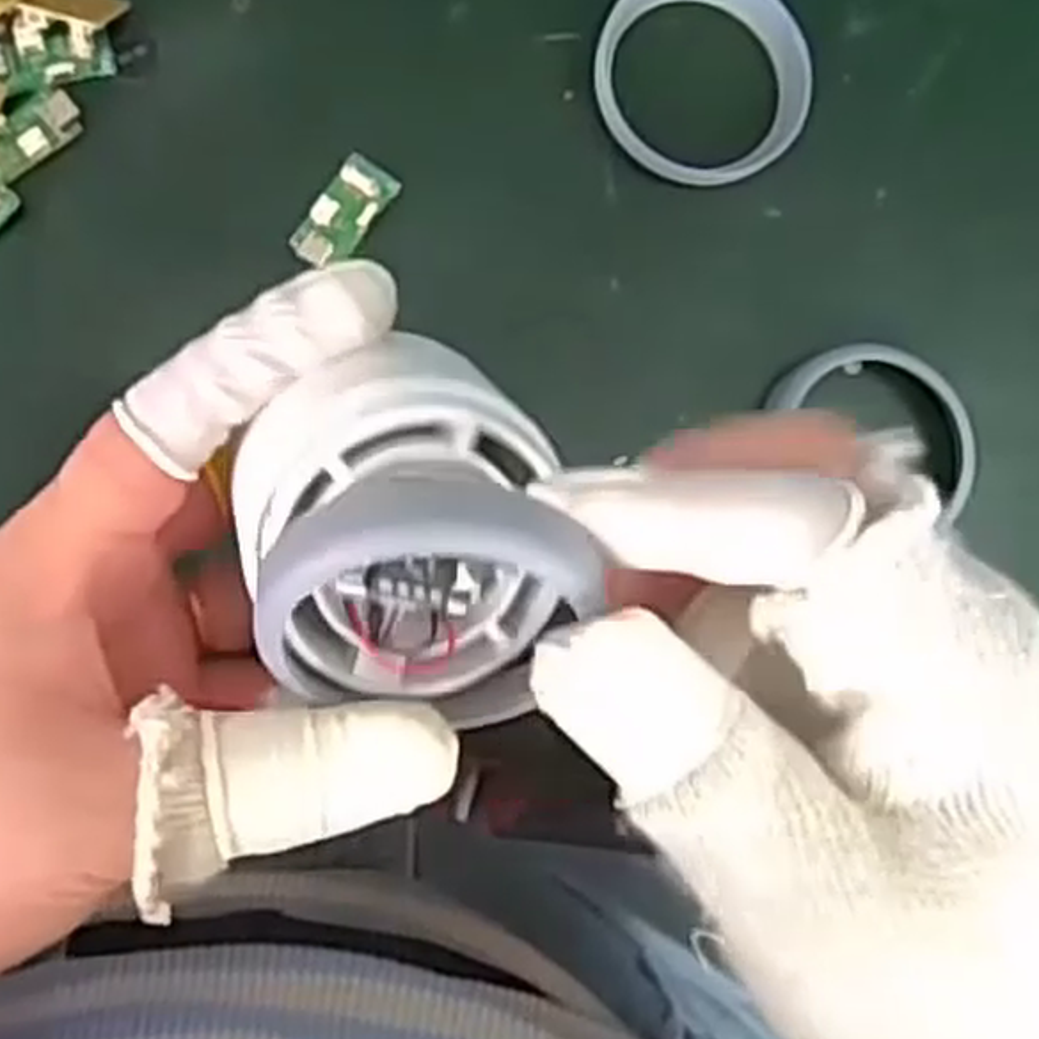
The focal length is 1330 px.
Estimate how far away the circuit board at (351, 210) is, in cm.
34.8
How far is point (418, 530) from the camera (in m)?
0.208
